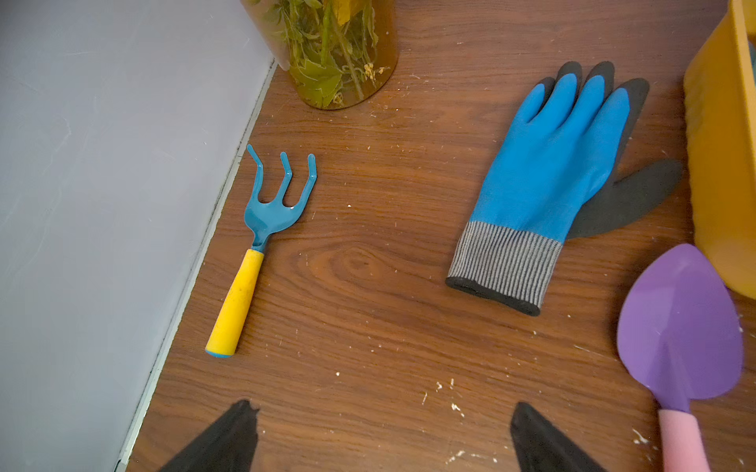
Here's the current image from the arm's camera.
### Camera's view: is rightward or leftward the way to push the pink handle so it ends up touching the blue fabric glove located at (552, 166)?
Leftward

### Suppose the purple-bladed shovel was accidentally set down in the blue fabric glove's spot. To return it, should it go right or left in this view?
Right

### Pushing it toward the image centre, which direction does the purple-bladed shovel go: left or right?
Left

